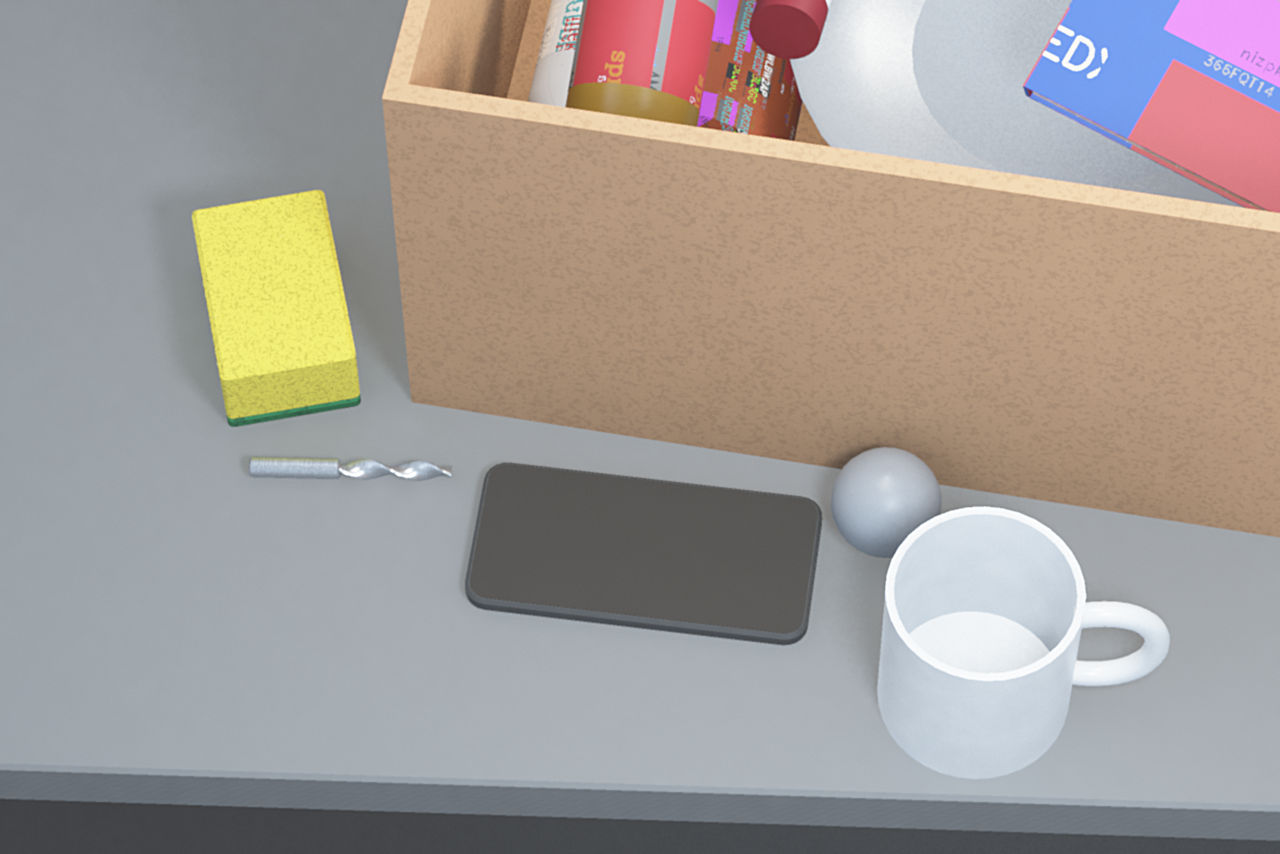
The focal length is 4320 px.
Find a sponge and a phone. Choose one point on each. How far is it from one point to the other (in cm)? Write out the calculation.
Sponge: pixel (276, 308), depth ≈ 183.1 cm
Phone: pixel (644, 553), depth ≈ 180.4 cm
Gap in the image plane ≈ 18.7 cm
Depth gap = 183.1 - 180.4 = 2.7 cm
Total distance = √(gap in the image plane² + depth gap²) = √(18.7² + 2.7²) = 18.9 cm
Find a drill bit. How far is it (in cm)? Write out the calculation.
Position in the image: (337, 468)
Edge pixels: (249, 466), (451, 471)
Size in pixels = √((451 - 249)² + (471 - 466)²) = 202 px
Physical size ≈ 8.6 cm
Depth = focal length × physical size / size in pixels = 4320 × 8.6 / 202 = 183.9 cm
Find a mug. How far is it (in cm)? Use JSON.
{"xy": [990, 623], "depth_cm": 179.0}
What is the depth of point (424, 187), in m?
1.71
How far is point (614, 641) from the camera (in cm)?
179.1
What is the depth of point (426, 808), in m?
1.78
